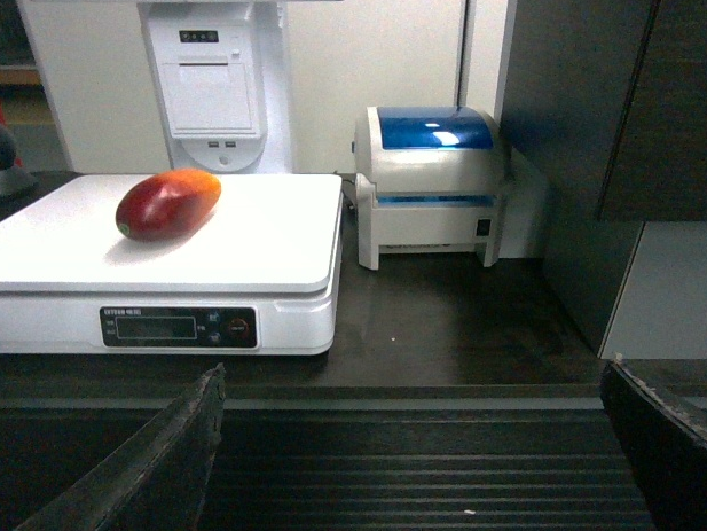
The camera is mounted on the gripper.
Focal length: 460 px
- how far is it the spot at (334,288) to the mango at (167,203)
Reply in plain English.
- A string stretched from the spot at (334,288) to the mango at (167,203) would measure 0.16 m.
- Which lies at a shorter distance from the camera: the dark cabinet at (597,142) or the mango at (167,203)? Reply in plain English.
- Between the mango at (167,203) and the dark cabinet at (597,142), the nearer to the camera turns out to be the dark cabinet.
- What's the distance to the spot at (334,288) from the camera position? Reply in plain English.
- The camera is separated from the spot at (334,288) by 0.44 m.
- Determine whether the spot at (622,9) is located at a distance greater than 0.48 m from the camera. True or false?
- False
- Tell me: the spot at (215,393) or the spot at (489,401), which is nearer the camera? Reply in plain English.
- Comparing the spot at (215,393) with the spot at (489,401), the nearer to the camera is the spot at (215,393).
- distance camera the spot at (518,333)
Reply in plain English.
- Measured from the camera, the spot at (518,333) is 0.45 m away.
